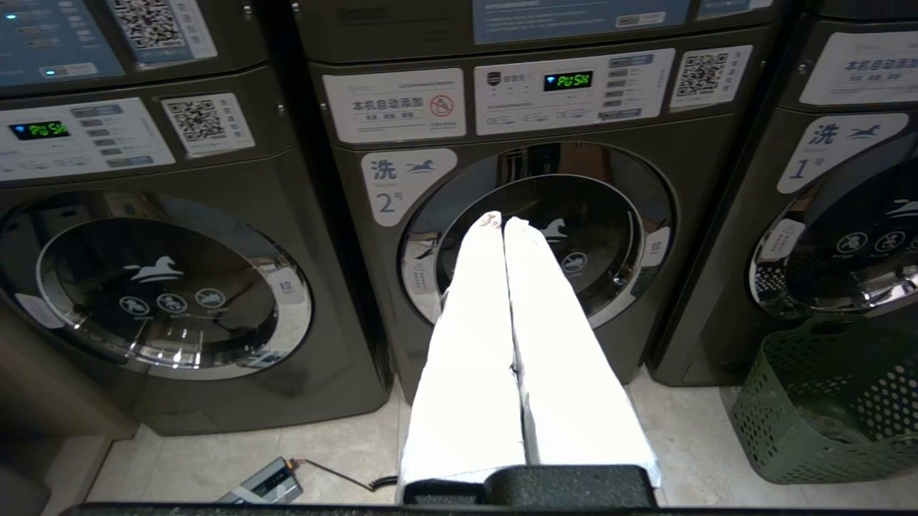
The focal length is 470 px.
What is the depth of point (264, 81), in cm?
65.2
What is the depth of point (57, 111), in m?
0.62
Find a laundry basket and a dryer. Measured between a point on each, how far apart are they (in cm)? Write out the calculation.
Laundry basket: pixel (823, 416), depth ≈ 123.2 cm
Dryer: pixel (807, 255), depth ≈ 94.0 cm
Offset across the image ≈ 49.8 cm
Depth offset = 123.2 − 94.0 = 29.2 cm
Distance = √(offset across the image² + depth offset²) = √(49.8² + 29.2²) = 57.7 cm
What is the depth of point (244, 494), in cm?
113.5
